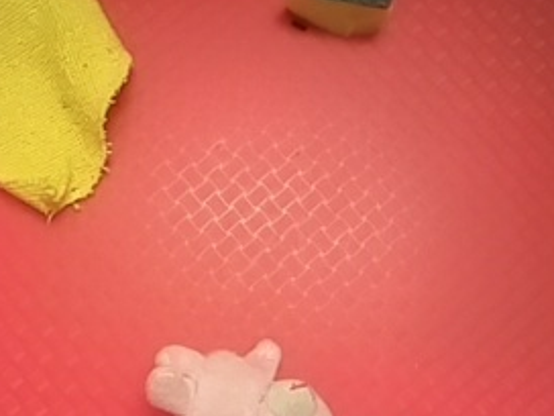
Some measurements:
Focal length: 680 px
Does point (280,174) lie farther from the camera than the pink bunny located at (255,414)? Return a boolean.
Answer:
true
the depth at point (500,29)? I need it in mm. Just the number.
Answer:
339
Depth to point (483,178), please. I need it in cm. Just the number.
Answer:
32.1
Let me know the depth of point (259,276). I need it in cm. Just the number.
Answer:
29.8
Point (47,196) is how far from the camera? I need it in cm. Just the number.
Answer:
29.0
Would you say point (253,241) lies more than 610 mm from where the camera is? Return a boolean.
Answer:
false
